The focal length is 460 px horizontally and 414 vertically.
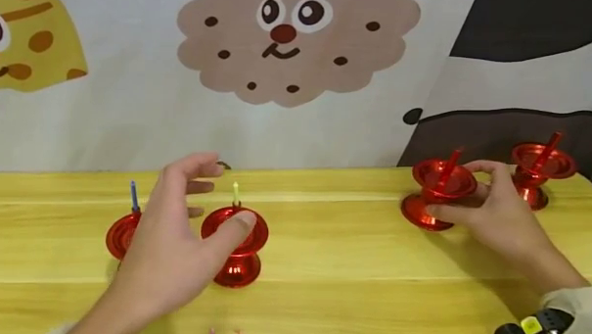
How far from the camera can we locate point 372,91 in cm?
61.6

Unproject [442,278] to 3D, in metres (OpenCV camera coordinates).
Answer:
(0.167, 0.141, 0.599)

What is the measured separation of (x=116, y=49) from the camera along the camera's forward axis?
1.604 feet

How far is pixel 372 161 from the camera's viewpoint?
739 mm

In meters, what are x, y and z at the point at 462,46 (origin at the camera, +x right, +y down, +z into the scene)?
(0.194, -0.160, 0.583)

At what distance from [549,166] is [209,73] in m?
0.467

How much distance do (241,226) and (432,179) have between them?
1.157ft

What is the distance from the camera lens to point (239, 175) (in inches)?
26.61

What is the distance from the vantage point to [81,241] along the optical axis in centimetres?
54.2

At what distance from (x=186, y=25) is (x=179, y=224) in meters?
0.263

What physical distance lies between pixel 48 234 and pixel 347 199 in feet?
1.333

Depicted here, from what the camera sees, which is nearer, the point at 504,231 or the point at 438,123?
the point at 504,231

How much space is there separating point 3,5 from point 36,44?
58 millimetres

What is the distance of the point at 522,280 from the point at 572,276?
10.6cm

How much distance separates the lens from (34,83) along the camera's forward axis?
0.505 m

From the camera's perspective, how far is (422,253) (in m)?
0.624

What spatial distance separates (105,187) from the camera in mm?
637

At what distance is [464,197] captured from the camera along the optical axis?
0.628 meters

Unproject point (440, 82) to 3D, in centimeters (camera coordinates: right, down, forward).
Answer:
(18.0, -12.0, 62.5)
